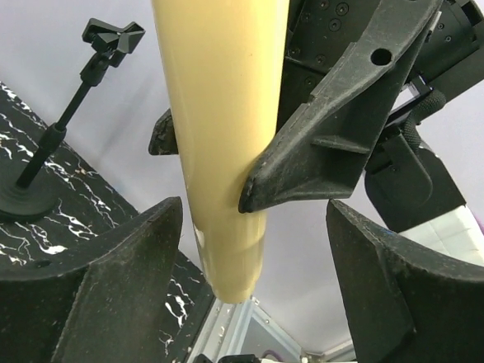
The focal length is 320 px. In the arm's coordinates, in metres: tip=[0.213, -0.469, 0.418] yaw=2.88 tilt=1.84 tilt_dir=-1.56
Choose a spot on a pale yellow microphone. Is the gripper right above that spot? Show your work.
Pale yellow microphone: at (220, 16)
Going straight down, the gripper lands at: (253, 207)
Error right in the picture ≈ -0.061 m
Error up in the picture ≈ -0.046 m, after correcting for the viewing angle (in raw pixels, the point is above the landing spot)
Picture right, in the arm's axes = (cos(yaw), sin(yaw)) = (cos(2.88), sin(2.88)) = (-0.966, 0.259)
Picture up, in the arm's axes = (-sin(yaw), cos(yaw)) = (-0.259, -0.966)
Move = error right · picture right + error up · picture up = -0.061 · (-0.966, 0.259) + (-0.046) · (-0.259, -0.966) = (0.071, 0.029) m
Target = tip + move = (0.213, -0.469) + (0.071, 0.029) = (0.284, -0.440) m
Length of the move = √(0.071² + 0.029²) = 0.077 m
Lined up (within 0.02 m)? 0.077 ≥ 0.02, so no
